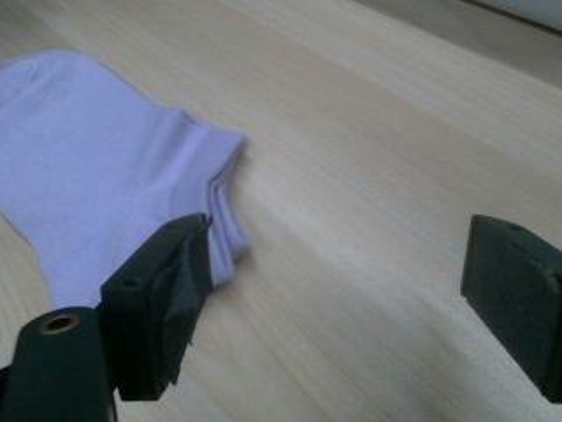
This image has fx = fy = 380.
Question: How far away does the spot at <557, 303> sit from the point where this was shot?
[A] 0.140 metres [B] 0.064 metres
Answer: [B]

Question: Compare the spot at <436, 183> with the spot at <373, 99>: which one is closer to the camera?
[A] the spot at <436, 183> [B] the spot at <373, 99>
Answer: [A]

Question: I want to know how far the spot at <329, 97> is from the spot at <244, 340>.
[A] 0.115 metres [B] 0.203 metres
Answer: [A]

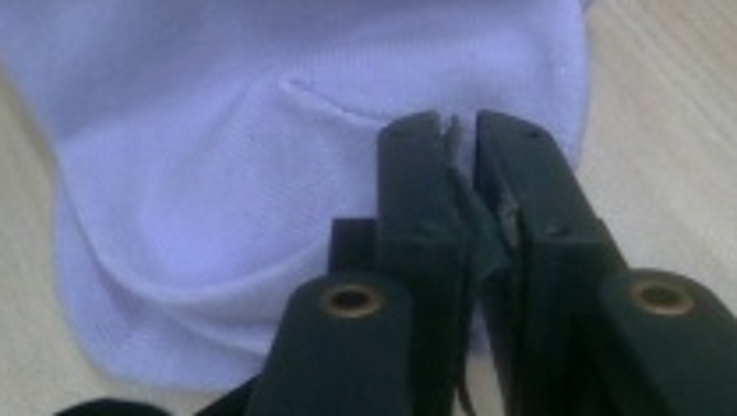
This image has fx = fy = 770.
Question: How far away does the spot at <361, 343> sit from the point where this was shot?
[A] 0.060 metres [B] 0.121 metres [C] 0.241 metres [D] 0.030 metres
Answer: [A]

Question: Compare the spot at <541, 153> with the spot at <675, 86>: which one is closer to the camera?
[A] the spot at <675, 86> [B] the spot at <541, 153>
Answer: [B]

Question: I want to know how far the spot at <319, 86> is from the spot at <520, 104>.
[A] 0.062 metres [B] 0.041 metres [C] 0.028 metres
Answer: [C]

